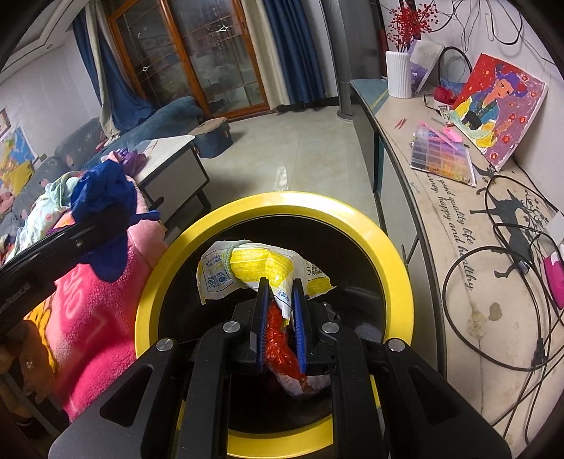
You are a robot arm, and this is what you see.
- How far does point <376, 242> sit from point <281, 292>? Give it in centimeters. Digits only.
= 11.5
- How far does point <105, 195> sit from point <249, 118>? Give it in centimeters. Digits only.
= 230.6
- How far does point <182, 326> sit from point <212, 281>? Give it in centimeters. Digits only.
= 13.7
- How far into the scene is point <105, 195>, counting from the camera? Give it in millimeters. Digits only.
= 96
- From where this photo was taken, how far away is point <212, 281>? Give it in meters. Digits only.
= 0.150
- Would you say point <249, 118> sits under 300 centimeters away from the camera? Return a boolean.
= true
